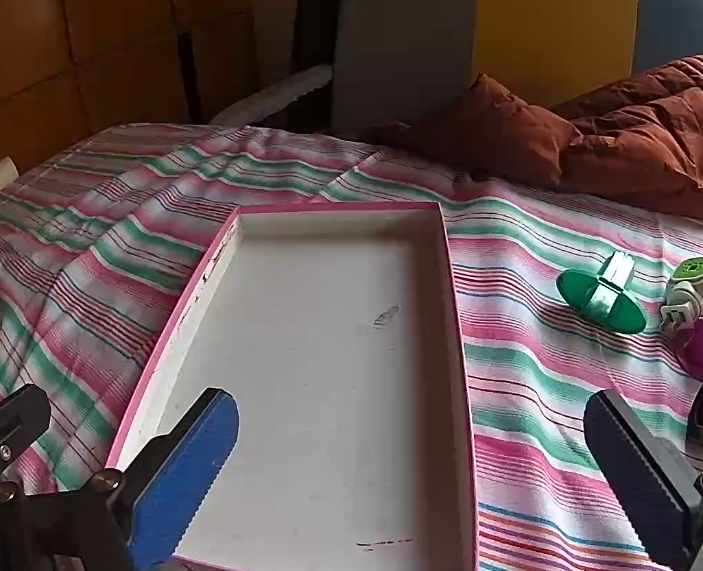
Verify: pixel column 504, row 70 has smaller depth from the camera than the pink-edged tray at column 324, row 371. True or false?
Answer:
false
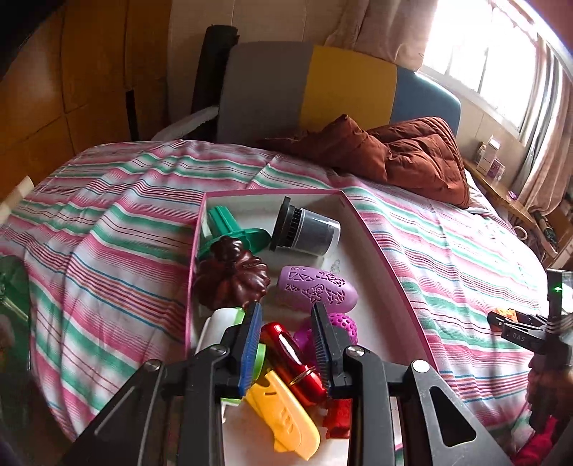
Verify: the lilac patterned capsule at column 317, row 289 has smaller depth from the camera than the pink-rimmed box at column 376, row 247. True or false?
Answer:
true
